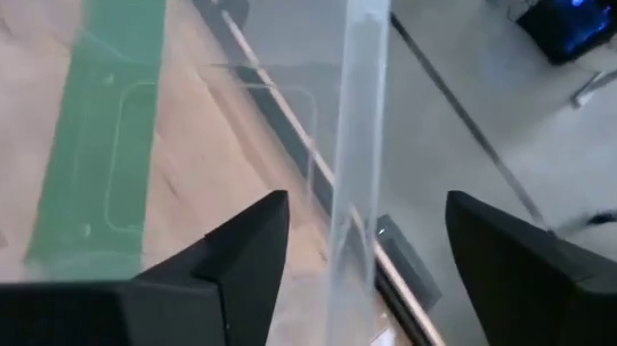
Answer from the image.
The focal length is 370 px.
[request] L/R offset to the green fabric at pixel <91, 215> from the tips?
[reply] Left 28 cm
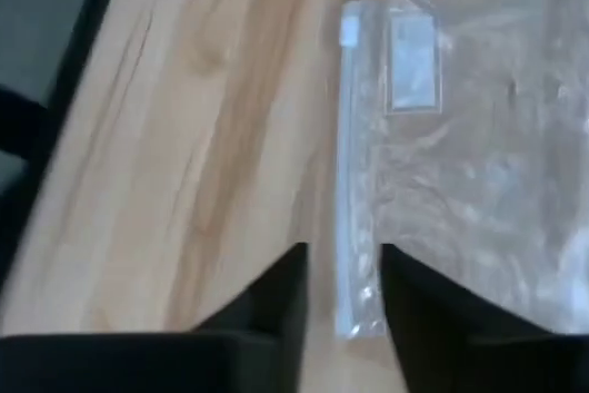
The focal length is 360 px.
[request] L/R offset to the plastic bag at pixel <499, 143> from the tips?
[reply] Right 7 cm
